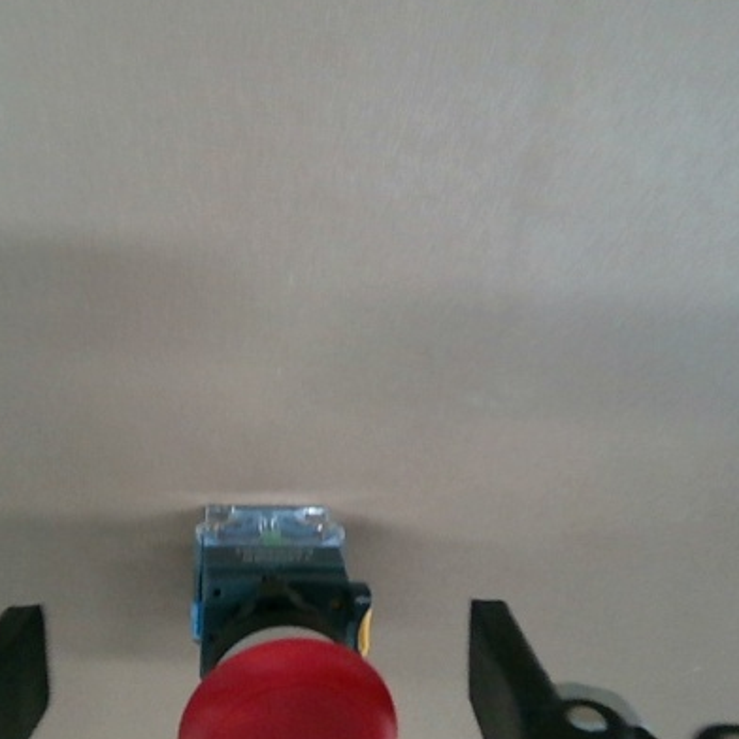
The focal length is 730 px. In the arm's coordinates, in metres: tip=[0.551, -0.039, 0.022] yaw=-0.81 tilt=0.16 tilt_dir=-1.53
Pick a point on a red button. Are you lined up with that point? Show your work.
Red button: pixel (285, 722)
Spot straight below the gripper: (261, 621)
Gap right in the image ~ 0.001 m
Gap up in the image ~ 0.007 m, after correcting for the viewing angle (in raw pixels, the point is below the landing spot)
Image right, in the arm's axes = (cos(yaw), sin(yaw)) = (cos(-0.81), sin(-0.81)) = (0.689, -0.724)
Image up, in the arm's axes = (-sin(yaw), cos(yaw)) = (0.724, 0.689)
Move = gap right * image right + gap up * image up = 0.001 * (0.689, -0.724) + 0.007 * (0.724, 0.689) = (0.006, 0.004) m
New position = tip + move = (0.551, -0.039) + (0.006, 0.004) = (0.557, -0.035) m
Length of the move = sqrt(0.006**2 + 0.004**2) = 0.007 m
Lined up (within 0.02 m)? 0.007 < 0.02, so yes
